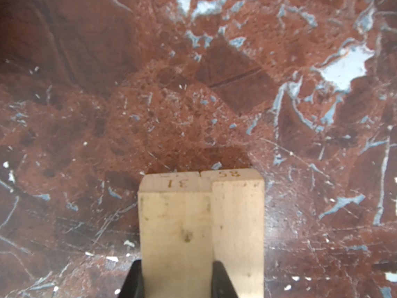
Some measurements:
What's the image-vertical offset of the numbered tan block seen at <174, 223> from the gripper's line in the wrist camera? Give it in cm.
Just 3.0cm up.
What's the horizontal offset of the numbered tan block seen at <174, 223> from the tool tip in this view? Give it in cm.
Best guess: 0.3cm left.
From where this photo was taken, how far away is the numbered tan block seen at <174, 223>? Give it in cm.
About 7.9cm.
